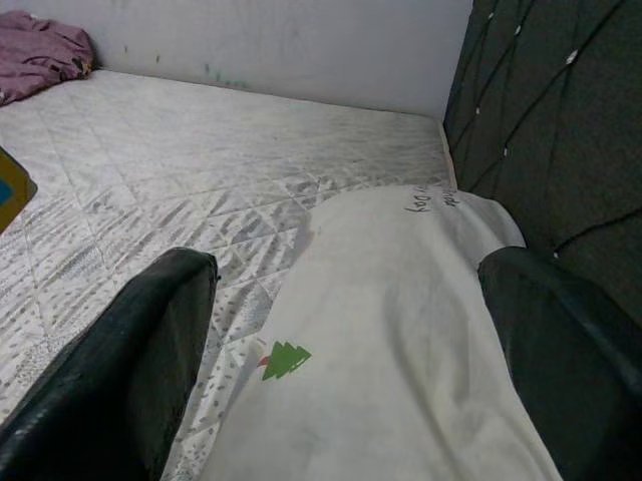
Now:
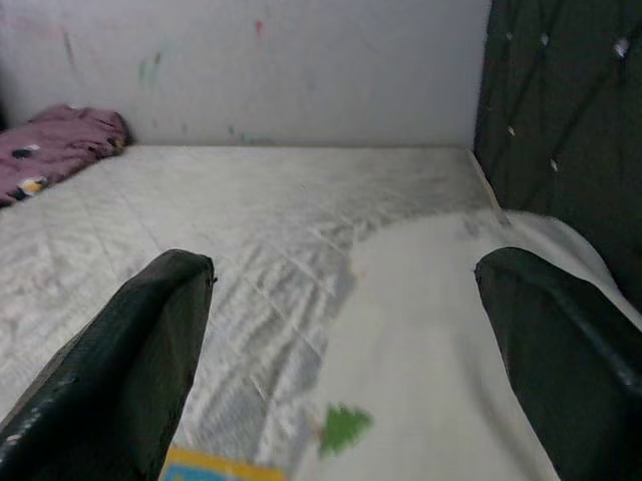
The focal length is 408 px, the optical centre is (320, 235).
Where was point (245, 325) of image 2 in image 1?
hidden
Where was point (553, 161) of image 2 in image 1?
[504, 148]
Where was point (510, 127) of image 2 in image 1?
[477, 107]
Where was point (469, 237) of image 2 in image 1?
[416, 212]
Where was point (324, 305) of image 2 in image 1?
[282, 255]
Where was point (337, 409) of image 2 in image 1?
[282, 343]
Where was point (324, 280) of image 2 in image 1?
[284, 232]
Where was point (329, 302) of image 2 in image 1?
[287, 253]
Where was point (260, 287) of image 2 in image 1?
[223, 233]
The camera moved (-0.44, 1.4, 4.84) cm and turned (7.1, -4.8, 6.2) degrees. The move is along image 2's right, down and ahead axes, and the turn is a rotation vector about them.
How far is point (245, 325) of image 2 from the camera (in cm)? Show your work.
In image 1: hidden, so can't triangulate
Estimated depth: about 61.3 cm
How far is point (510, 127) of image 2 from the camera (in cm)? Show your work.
In image 1: (477, 107)
Lens distortion: small
With the camera's turn undone = (477, 107) rotated by (-7.1, 4.8, -6.2) degrees = (499, 139)
Shift in y = 139 - 127 = 12 px
Pixels from centre = 139 - 235 = -96 px
Depth = (focal length * move down - pixels from centre * move ahead) / shift = (408 * 1.4 - (-96) * 4.84) / 12 = (571.2 - (-464.64)) / 12 = 1035.84 / 12 = 86.3 cm
